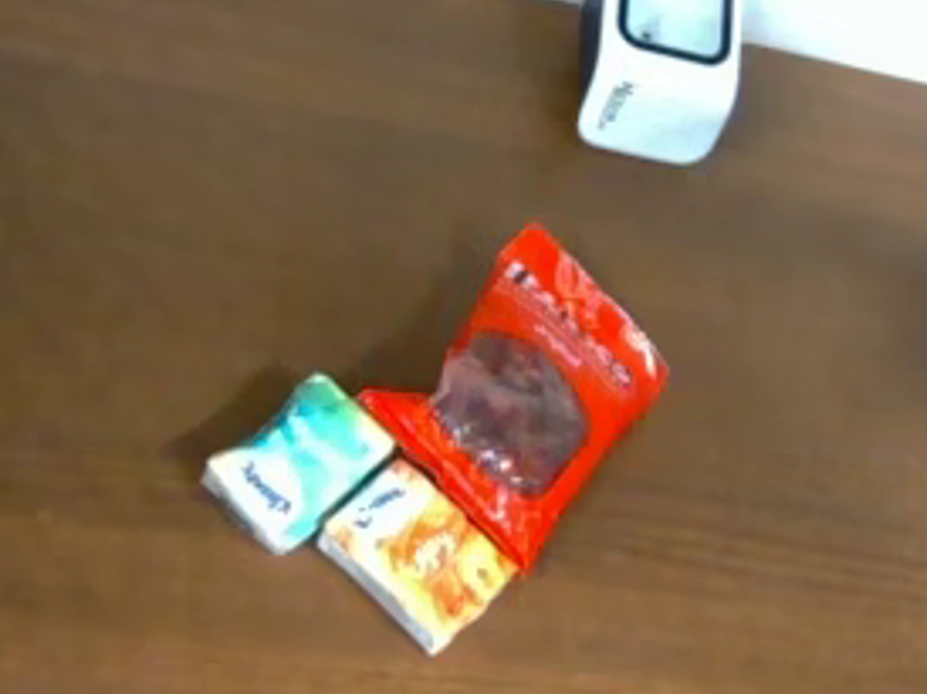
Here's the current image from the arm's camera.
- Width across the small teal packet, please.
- about 1.9 in
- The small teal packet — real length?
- about 2.9 in
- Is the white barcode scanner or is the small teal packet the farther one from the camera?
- the white barcode scanner
